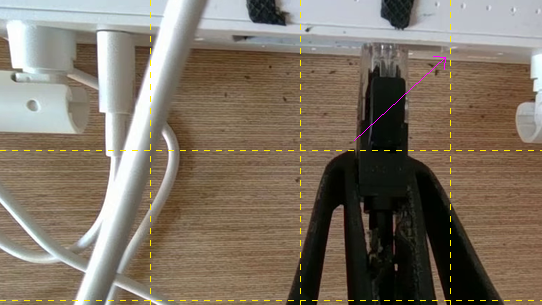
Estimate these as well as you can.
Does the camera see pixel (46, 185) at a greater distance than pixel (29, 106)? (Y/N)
Y.
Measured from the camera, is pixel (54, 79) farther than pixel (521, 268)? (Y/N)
N.
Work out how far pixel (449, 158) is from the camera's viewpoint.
5.8 in.
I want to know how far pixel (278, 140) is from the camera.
5.8 in.
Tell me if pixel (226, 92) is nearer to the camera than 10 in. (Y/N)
Y.
